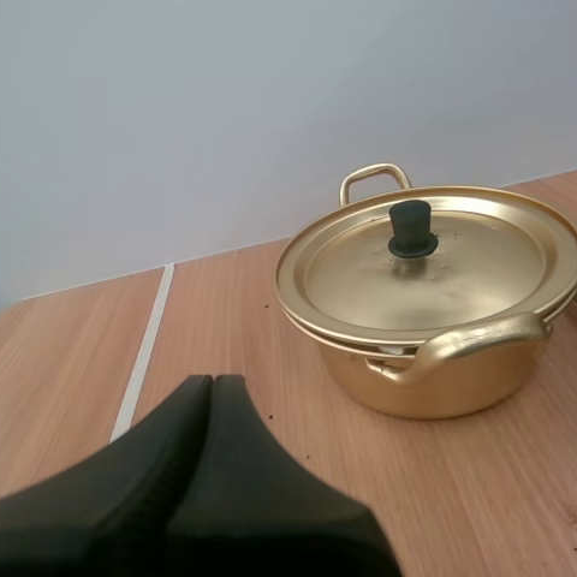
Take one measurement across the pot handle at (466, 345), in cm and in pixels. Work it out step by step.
True size ≈ 7.7 cm
Edges: (378, 374), (544, 321)
Size in pixels = √((544 − 378)² + (374 − 321)²) = 174 px
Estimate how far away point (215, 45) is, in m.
0.395
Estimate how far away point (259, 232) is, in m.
0.494
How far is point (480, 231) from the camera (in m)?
0.276
